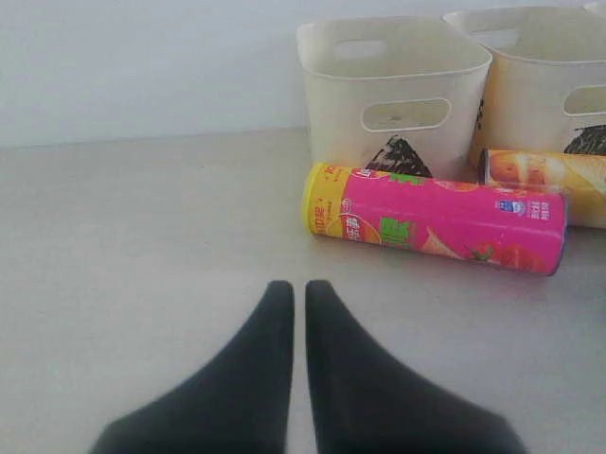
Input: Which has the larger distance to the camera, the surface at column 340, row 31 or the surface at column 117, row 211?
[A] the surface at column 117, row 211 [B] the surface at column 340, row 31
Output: [B]
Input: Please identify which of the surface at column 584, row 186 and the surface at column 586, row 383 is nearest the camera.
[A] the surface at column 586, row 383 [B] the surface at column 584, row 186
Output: [A]
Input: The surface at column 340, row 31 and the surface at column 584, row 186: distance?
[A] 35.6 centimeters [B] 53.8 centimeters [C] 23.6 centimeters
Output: [A]
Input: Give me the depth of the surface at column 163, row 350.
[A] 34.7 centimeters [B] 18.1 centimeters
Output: [A]
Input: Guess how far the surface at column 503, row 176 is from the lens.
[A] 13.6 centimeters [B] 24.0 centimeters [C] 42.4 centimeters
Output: [C]
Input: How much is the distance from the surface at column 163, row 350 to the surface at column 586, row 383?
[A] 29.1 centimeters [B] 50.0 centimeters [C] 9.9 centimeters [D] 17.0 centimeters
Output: [A]
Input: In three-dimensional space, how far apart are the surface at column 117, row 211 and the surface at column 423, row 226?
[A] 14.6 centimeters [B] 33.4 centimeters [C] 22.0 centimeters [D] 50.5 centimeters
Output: [B]
